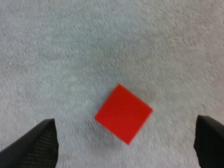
Edge to edge, how wide is the red cube located at (123,113)? Give it in centimetres.
about 4.0 centimeters

i need the depth for the red cube located at (123,113)
Give it in centimetres.
about 19.4 centimeters

